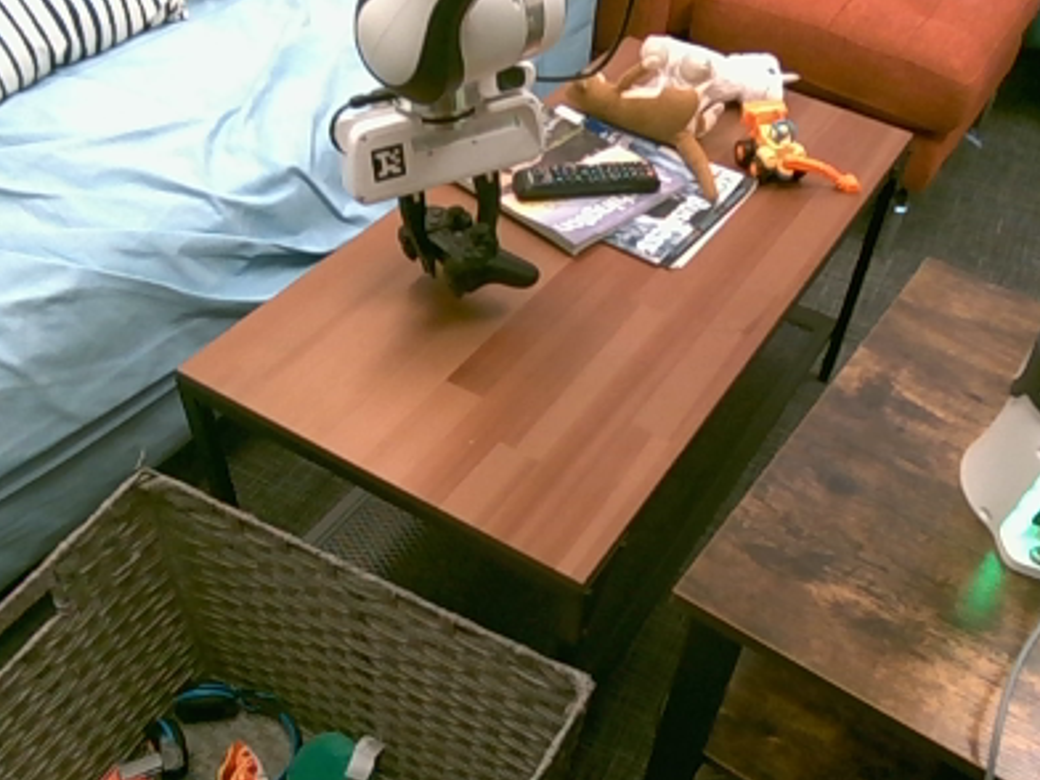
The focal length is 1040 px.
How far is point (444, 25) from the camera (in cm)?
73.6
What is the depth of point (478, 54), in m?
0.781
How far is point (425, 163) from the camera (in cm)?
96.1
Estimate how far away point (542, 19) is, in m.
0.820
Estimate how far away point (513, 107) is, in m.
0.972
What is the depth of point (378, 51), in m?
0.769
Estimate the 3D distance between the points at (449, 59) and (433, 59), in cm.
1.1
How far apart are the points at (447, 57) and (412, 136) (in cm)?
19.6
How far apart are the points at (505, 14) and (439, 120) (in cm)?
16.4
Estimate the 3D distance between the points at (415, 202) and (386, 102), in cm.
9.9
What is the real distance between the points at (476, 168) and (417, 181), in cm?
6.0
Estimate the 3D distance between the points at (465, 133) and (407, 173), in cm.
6.7
